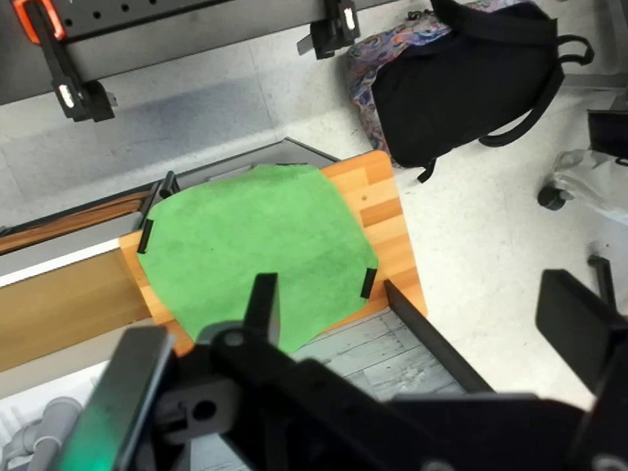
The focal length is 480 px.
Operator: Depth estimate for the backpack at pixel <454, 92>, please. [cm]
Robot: 103.7 centimeters
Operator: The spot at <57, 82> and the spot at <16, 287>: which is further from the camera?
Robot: the spot at <16, 287>
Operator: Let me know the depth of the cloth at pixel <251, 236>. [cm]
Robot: 65.6 centimeters
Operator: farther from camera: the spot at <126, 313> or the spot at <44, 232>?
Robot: the spot at <44, 232>
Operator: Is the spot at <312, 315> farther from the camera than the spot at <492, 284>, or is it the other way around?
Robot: the spot at <492, 284>
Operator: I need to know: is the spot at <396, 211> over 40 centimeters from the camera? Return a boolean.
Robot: true
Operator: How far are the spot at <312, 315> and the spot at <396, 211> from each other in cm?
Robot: 19.5 centimeters
